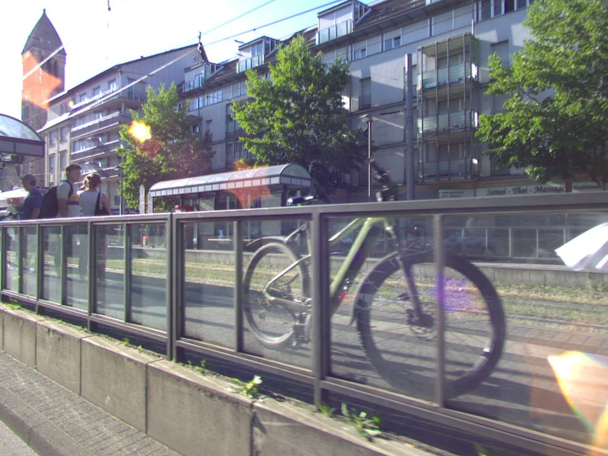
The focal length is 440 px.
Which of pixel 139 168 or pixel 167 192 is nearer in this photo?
pixel 167 192

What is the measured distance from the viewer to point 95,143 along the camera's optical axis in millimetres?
51123

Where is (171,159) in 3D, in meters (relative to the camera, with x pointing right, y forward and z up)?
(-12.36, 40.64, 6.23)

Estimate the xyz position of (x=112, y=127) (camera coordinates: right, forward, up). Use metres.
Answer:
(-20.86, 47.11, 10.64)

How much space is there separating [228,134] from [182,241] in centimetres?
2106

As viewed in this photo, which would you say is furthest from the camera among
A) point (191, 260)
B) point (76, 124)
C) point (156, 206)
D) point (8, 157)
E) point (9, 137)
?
point (76, 124)

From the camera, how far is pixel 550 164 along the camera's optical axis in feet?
66.0

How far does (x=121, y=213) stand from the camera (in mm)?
3295

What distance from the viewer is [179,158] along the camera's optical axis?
39.8 m

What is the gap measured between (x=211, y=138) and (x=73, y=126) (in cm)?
2337

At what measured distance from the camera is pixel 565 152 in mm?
21302

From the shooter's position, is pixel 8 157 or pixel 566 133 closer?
pixel 8 157

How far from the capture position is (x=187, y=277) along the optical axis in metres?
10.1

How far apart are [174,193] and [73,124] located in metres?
44.5

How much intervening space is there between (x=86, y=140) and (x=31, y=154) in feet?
159

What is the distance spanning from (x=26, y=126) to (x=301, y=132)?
22005 mm

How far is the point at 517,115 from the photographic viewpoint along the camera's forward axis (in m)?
19.0

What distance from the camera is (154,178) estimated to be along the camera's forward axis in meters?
36.7

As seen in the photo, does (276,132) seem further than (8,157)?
Yes

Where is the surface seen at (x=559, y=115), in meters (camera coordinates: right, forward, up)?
(10.87, 18.92, 4.66)

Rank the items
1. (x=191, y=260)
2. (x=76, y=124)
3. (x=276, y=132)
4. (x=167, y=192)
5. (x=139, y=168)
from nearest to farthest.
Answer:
(x=191, y=260)
(x=167, y=192)
(x=276, y=132)
(x=139, y=168)
(x=76, y=124)

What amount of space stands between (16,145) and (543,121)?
17770 mm

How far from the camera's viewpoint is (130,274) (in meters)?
11.1
